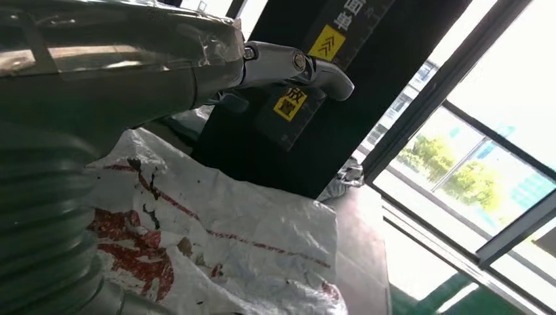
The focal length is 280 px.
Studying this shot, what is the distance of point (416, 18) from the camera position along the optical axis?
194mm

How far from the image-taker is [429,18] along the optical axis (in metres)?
0.19

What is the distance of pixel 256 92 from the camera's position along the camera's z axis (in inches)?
9.97

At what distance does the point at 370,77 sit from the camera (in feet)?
0.71

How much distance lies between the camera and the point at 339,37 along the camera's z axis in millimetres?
215

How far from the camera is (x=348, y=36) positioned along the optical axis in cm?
21.2

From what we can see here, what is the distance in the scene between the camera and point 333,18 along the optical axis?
212mm

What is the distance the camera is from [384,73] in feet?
0.70

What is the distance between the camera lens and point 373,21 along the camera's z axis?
20.4 centimetres
